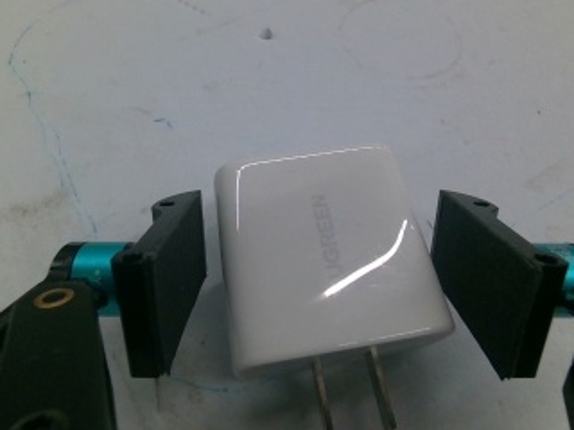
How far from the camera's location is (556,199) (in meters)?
0.12

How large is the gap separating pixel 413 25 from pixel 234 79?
0.261ft

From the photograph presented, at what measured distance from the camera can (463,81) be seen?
148 millimetres

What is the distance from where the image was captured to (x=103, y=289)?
0.234 ft

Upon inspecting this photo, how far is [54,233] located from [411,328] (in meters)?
0.10

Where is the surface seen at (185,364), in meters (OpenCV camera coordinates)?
(-0.026, 0.038, 0.099)

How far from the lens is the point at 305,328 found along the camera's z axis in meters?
0.08

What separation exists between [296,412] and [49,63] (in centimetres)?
15.1

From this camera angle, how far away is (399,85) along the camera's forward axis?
0.479ft

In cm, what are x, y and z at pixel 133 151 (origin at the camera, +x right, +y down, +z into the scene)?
(-5.1, -2.1, 12.9)

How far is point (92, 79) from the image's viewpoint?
14.4 cm

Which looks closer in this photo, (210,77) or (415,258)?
(415,258)

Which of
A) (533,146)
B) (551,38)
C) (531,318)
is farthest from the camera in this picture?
(551,38)

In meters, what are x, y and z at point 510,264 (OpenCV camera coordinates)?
(0.040, 0.009, 0.069)

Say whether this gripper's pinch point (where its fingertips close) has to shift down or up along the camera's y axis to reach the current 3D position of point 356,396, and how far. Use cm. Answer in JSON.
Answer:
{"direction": "down", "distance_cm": 3.8}

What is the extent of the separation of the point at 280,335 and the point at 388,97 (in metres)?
0.10

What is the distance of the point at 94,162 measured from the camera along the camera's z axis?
0.416ft

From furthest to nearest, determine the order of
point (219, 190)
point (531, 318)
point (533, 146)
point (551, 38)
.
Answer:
point (551, 38) > point (533, 146) > point (219, 190) > point (531, 318)

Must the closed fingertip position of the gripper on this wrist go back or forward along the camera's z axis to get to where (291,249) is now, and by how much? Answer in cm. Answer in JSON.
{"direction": "back", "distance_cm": 3.5}

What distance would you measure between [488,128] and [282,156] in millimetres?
89

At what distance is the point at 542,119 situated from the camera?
140 millimetres

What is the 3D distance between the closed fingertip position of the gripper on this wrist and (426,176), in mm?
44

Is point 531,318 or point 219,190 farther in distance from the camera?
point 219,190

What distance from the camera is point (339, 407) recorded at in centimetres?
9.5

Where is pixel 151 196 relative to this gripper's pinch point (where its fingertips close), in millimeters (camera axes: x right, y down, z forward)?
(-51, -13, 8)

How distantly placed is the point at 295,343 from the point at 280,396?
0.03 metres
